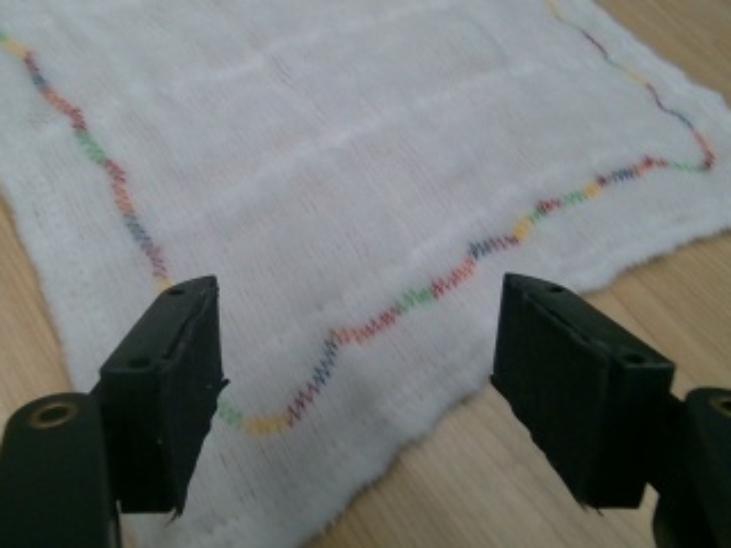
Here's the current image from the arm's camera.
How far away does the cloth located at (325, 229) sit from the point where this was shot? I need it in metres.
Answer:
around 0.159 m
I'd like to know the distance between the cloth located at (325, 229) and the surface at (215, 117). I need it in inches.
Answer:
around 2.3 in
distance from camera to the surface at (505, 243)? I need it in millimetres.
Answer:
around 173 mm
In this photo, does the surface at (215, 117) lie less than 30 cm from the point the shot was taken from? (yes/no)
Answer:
yes
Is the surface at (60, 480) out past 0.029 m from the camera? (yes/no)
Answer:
yes
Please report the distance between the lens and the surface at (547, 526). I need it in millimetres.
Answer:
around 133 mm
